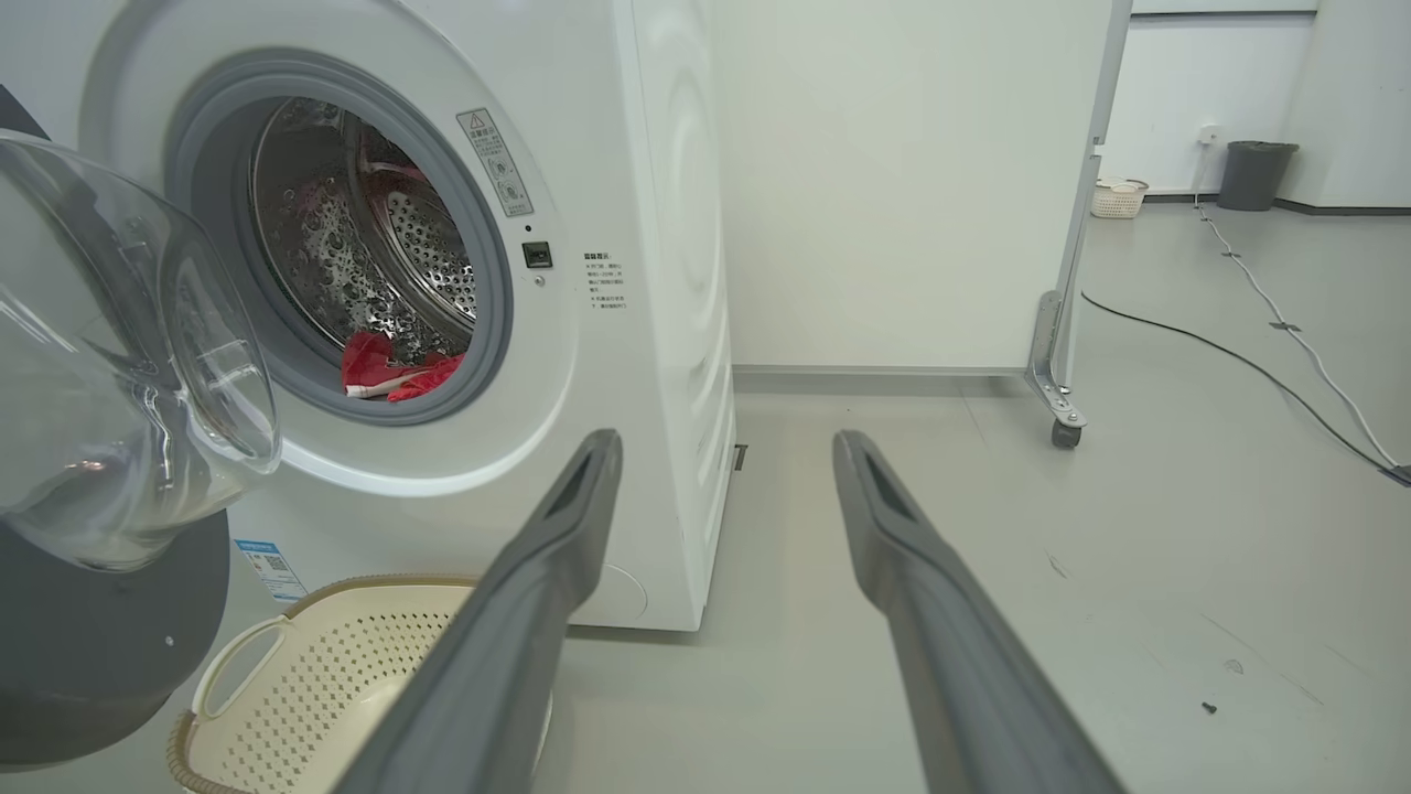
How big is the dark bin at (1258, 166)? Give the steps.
Physical size ≈ 25.5 cm
Endpoints: (1249, 210), (1264, 142)
Size in the image = √((1264 - 1249)² + (210 - 142)²) = 70 px
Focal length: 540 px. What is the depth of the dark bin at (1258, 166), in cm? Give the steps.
Depth = focal length × physical size / size in the image = 540 × 25.5 / 70 = 196.7 cm
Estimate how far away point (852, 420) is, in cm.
107.8
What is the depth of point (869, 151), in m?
0.876
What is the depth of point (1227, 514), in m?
0.770
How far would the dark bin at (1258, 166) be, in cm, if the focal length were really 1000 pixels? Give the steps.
Depth = focal length × physical size / size in the image = 1000 × 25.5 / 70 = 364.3 cm
